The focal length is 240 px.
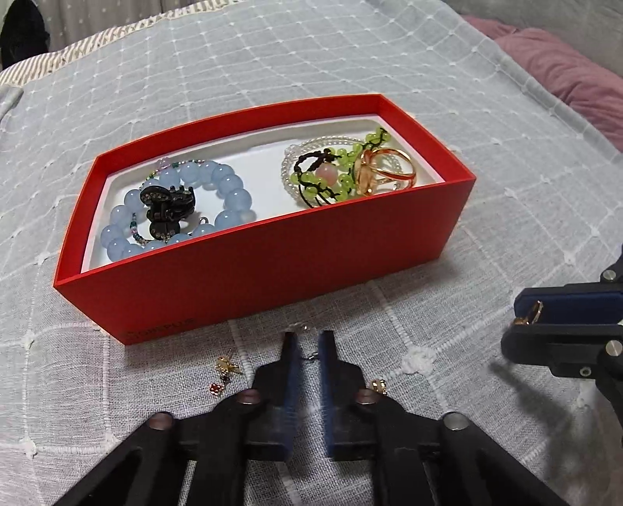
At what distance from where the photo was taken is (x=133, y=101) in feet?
1.150

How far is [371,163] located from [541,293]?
101 mm

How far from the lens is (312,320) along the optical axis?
0.128m

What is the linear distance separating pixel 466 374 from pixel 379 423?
67mm

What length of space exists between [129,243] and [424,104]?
0.333 metres

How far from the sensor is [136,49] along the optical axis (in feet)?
1.532

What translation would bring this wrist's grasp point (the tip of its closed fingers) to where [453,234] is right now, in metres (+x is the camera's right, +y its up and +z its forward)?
(0.086, 0.051, 0.027)

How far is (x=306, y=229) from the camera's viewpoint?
0.316 ft

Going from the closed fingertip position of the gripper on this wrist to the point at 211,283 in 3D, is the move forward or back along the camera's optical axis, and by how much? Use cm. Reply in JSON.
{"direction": "back", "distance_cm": 2.8}

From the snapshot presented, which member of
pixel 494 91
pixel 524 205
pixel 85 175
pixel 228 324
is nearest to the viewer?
pixel 228 324

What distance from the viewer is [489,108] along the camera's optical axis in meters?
0.291

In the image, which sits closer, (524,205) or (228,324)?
(228,324)

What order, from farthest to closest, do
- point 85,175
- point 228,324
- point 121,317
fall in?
1. point 85,175
2. point 228,324
3. point 121,317

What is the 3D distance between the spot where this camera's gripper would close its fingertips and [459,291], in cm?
8.0

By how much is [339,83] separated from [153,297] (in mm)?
358

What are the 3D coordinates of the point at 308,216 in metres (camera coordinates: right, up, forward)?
(-0.001, 0.015, 0.092)

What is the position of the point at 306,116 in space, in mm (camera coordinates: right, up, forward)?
(-3, 86, 153)

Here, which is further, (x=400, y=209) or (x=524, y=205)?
(x=524, y=205)

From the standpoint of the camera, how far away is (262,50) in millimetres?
458

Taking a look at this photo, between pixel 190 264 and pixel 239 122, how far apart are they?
0.313 ft

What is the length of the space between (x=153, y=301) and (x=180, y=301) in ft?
0.037

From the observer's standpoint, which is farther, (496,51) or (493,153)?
(496,51)

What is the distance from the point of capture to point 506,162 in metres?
0.211

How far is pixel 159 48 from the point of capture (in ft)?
1.535

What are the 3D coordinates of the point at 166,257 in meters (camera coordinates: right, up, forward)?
(-0.048, 0.001, 0.085)

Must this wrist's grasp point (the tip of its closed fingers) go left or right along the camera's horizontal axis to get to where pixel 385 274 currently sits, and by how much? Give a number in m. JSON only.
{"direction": "right", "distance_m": 0.038}

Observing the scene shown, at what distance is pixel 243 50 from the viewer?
1.514 feet
